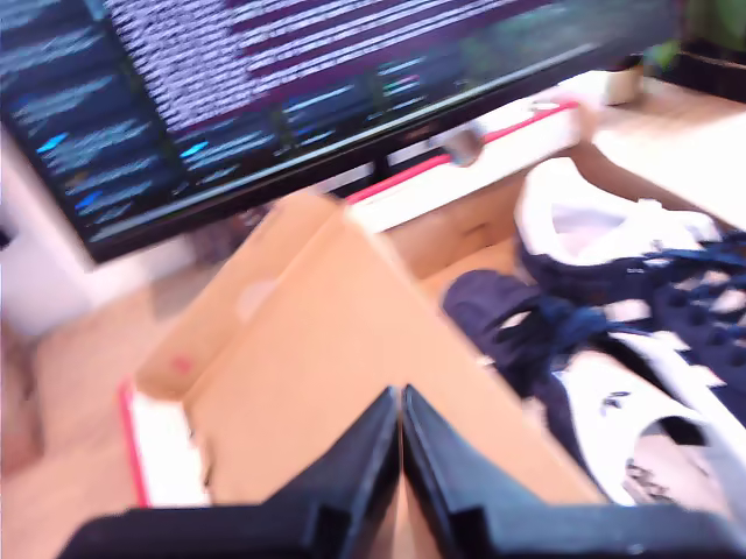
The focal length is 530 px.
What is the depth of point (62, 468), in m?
0.413
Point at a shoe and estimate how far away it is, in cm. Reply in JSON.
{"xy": [597, 373], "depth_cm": 29.4}
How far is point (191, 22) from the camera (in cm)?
34.8
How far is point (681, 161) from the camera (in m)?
0.548
